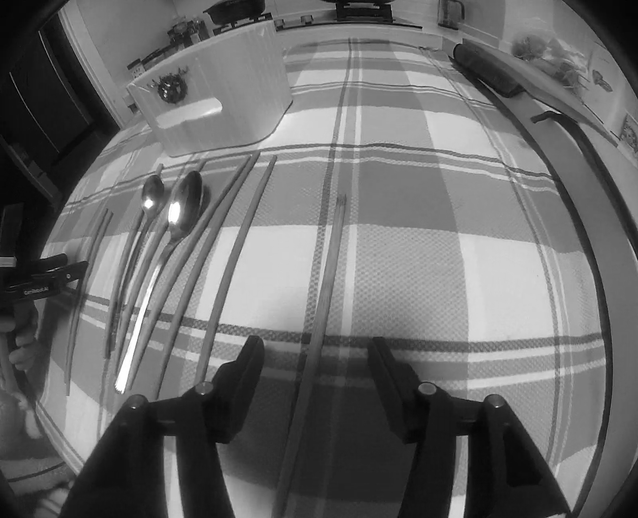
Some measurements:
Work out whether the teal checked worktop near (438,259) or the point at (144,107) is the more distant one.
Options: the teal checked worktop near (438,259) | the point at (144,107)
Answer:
the point at (144,107)
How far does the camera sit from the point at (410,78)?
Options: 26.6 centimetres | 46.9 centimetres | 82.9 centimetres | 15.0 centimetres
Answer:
26.6 centimetres
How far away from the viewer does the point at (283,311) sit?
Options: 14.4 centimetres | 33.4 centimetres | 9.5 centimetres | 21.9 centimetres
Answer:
14.4 centimetres
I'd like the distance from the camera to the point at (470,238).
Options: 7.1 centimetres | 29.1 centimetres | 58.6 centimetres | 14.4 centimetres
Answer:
14.4 centimetres
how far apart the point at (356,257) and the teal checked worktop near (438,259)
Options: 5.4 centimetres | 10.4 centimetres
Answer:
5.4 centimetres
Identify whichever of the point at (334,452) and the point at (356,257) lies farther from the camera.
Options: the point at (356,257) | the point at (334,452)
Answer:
the point at (356,257)
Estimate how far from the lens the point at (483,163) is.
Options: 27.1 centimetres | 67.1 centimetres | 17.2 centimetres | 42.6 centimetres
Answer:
17.2 centimetres
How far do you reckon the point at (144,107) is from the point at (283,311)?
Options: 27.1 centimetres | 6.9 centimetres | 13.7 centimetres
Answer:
27.1 centimetres
